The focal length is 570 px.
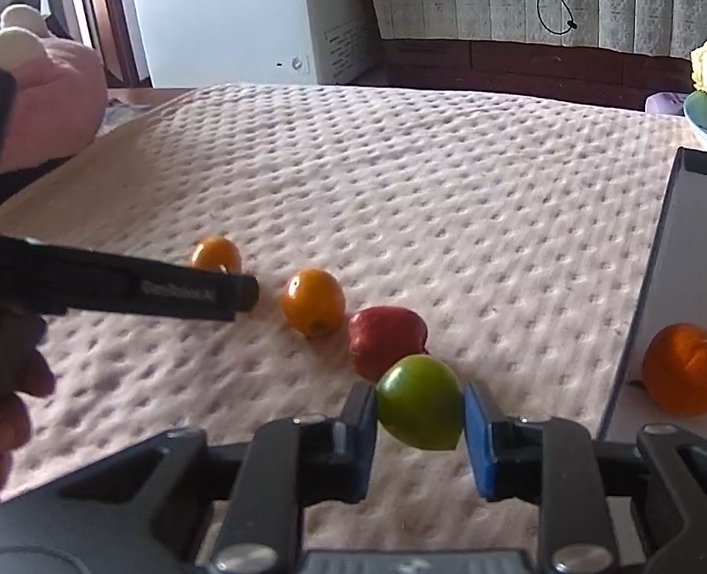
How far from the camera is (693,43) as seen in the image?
53.16 inches

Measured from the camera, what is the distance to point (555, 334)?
265 mm

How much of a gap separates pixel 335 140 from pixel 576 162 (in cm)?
20.3

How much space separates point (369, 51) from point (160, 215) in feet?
6.129

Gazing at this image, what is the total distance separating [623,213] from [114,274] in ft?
0.993

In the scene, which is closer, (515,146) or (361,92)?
(515,146)

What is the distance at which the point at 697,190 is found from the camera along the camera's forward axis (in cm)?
31.1

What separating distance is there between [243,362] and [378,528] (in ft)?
0.382

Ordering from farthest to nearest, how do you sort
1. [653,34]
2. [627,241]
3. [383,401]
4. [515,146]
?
[653,34] > [515,146] > [627,241] > [383,401]

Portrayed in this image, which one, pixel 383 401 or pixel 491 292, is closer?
pixel 383 401

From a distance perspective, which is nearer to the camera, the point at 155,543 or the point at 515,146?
the point at 155,543

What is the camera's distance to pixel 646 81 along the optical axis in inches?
58.93

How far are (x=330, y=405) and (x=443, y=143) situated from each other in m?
0.278

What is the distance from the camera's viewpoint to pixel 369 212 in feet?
1.250

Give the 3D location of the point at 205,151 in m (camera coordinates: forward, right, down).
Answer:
(0.506, -0.137, -0.123)

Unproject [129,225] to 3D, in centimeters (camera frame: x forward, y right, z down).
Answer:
(41.5, -17.2, -4.4)

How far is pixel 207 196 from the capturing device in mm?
434

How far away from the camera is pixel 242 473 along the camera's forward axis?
0.257 ft

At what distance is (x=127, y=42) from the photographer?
2.173m

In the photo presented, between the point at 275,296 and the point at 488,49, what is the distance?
165.3 cm

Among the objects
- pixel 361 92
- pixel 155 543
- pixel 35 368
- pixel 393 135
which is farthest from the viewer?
pixel 361 92

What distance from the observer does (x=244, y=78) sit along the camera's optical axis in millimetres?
1974

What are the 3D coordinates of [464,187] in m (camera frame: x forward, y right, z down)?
(0.393, 0.078, -0.070)
